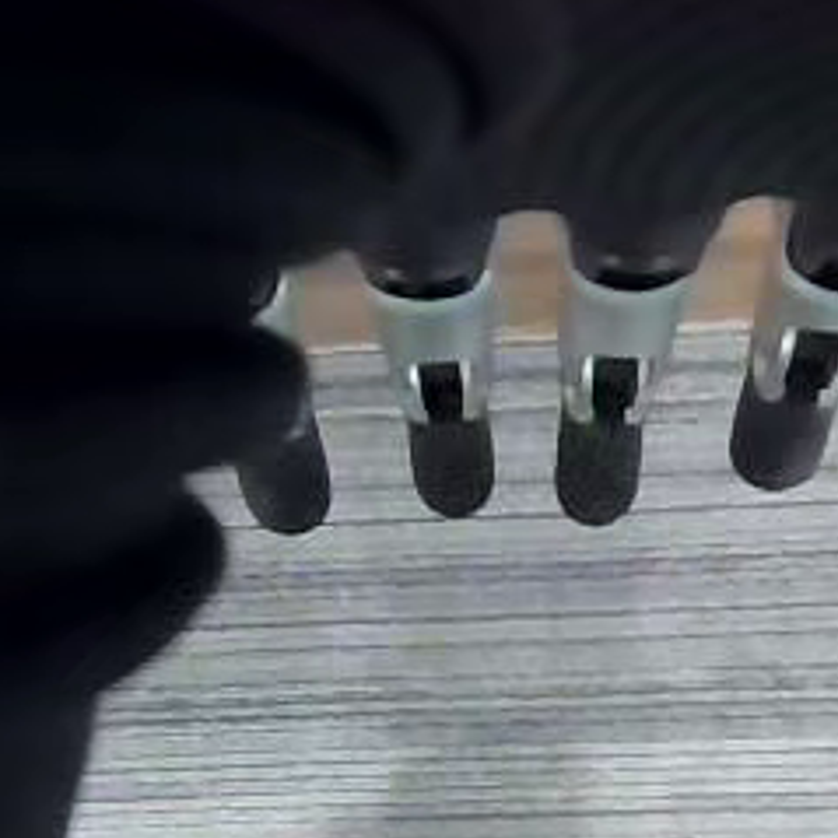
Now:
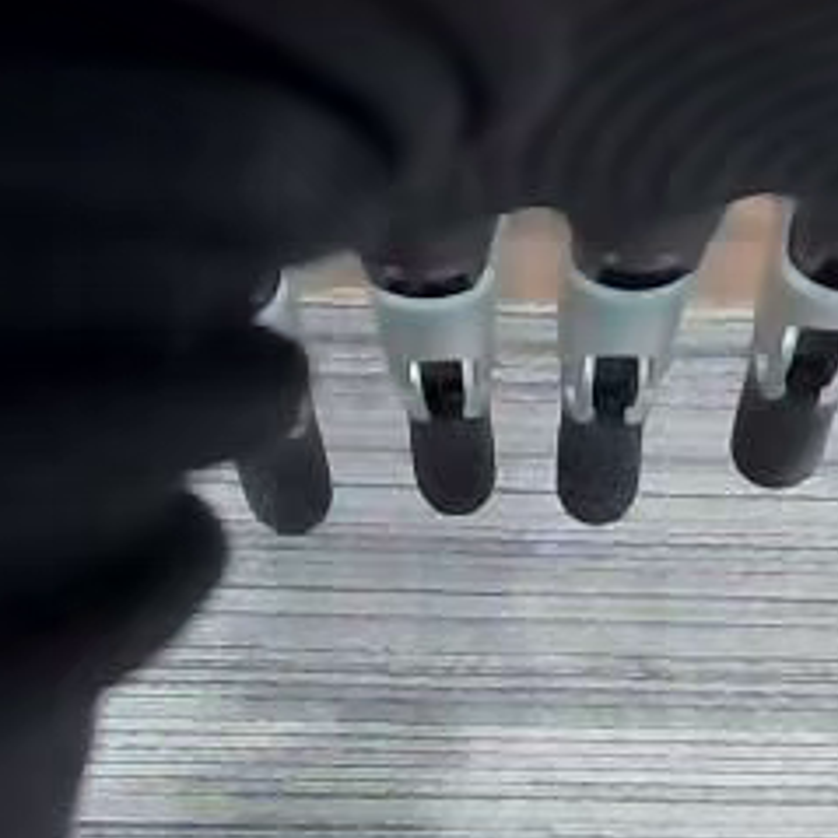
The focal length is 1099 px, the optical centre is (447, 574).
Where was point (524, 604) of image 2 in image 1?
[650, 622]
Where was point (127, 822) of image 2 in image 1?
out of view
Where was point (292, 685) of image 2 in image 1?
[430, 714]
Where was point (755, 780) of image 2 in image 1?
out of view
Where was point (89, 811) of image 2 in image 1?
out of view
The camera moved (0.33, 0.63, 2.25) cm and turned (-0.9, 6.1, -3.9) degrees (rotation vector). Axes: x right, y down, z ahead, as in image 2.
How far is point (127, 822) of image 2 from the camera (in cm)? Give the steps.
Same point in image 1: out of view, so can't triangulate
Estimated depth: about 54.5 cm
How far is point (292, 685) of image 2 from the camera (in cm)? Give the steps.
Same point in image 1: (430, 714)
Lens distortion: small
Without the rotation = (430, 714) rotated by (0.9, -6.1, 3.9) degrees = (304, 692)
Shift in x = 304 - 292 = 12 px
Pixels from centre = 304 - 447 = -143 px
Depth = (focal length * move right - pixels from centre * move ahead) / shift = (1099 * 0.33 - (-143) * 2.25) / 12 = (362.67 - (-321.75)) / 12 = 684.42 / 12 = 57.0 cm
